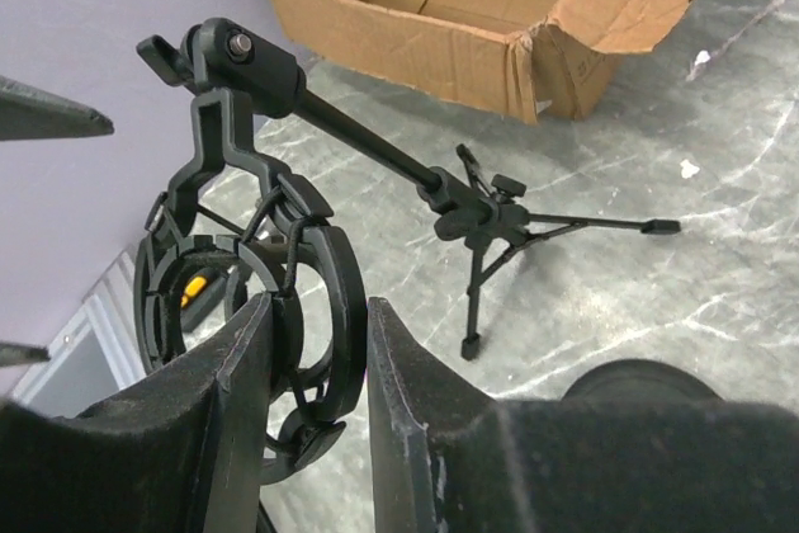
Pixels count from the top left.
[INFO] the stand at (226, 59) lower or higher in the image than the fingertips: higher
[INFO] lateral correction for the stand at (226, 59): left by 0.029 m
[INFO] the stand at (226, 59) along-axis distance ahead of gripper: 0.062 m
